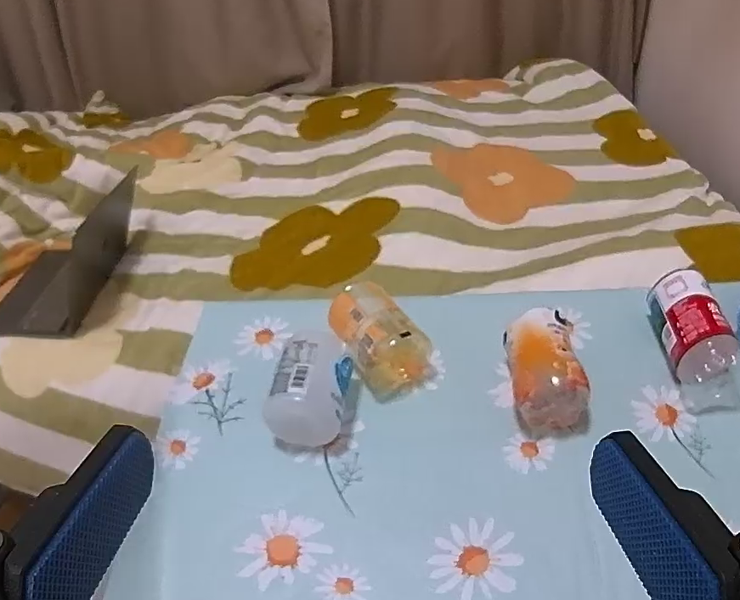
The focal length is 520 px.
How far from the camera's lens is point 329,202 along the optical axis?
99.5 cm

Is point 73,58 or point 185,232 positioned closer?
point 185,232

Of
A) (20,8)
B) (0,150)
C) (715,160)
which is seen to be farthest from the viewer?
(20,8)

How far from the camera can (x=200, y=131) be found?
1270mm

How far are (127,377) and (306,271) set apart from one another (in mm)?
331

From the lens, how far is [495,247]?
0.845 m

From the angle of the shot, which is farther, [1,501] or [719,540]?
[1,501]

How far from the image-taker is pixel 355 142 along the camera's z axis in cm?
115.2

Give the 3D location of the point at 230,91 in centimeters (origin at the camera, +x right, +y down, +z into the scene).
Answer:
(-43.4, -64.5, 149.2)

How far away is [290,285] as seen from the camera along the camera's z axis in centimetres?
82.6

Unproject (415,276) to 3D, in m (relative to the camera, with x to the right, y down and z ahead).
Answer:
(0.068, -0.036, 0.786)

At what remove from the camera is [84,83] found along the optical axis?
1497 millimetres

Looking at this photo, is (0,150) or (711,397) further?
(0,150)

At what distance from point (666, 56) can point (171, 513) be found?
1555 mm

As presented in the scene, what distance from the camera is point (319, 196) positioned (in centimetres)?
101.9

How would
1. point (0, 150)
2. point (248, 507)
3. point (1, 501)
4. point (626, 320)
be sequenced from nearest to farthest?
1. point (248, 507)
2. point (626, 320)
3. point (1, 501)
4. point (0, 150)

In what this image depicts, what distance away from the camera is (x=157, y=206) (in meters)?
1.035

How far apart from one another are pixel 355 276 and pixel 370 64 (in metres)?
1.006

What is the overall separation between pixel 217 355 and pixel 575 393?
32.1cm

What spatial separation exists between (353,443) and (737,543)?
0.355 metres

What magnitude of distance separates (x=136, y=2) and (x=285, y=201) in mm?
958

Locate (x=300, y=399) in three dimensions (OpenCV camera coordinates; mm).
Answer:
(-50, 72, 373)

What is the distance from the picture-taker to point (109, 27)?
4.498 feet
